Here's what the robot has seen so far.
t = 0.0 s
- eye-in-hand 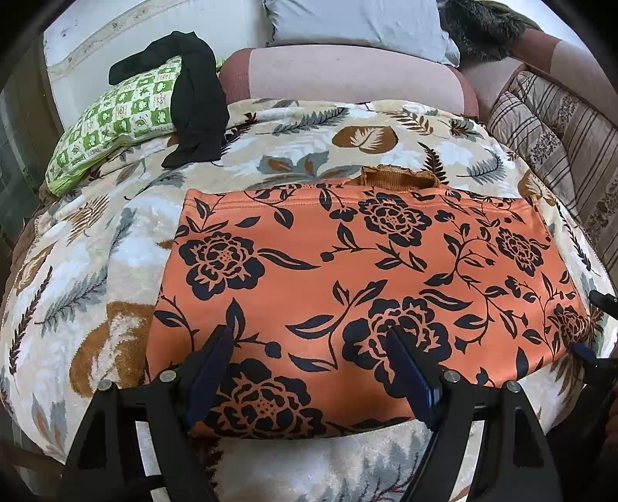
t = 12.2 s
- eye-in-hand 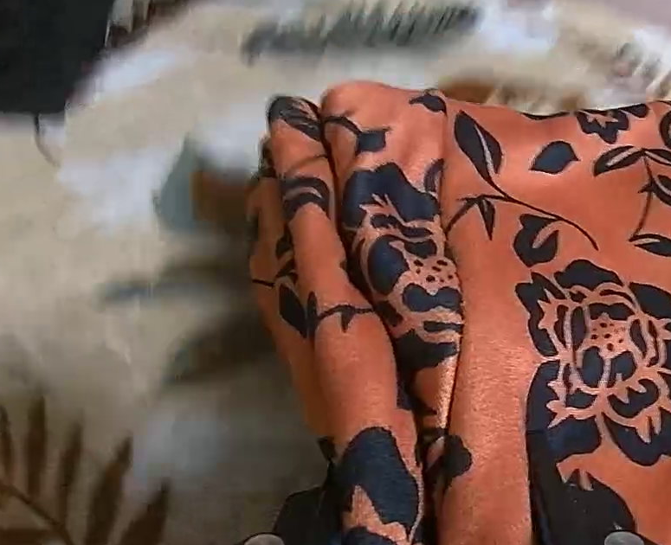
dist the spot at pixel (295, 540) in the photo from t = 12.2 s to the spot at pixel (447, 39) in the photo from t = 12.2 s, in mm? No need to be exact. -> 374 mm
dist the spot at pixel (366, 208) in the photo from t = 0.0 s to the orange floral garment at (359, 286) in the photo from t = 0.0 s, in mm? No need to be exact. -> 97 mm
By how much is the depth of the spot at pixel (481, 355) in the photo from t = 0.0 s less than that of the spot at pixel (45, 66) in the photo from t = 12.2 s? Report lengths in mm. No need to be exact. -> 142 mm
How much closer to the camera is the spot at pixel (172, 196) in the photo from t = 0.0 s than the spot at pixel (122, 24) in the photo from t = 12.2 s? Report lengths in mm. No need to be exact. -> 50 mm
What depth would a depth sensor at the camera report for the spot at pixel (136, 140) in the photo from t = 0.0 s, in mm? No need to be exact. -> 367 mm
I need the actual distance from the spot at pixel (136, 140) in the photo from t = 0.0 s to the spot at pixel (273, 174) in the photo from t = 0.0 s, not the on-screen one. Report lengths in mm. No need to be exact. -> 360 mm
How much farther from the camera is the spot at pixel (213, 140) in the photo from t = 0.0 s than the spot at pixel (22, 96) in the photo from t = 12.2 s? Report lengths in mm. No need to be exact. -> 118 mm
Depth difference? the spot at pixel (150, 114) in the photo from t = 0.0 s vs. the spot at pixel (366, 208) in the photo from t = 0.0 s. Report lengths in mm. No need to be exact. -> 102 mm
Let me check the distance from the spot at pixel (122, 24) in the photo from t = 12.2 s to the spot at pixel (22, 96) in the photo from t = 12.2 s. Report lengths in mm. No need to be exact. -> 97 mm
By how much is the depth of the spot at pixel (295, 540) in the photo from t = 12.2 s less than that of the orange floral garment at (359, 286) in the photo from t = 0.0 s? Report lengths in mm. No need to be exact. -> 98 mm
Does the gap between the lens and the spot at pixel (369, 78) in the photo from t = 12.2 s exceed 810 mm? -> no
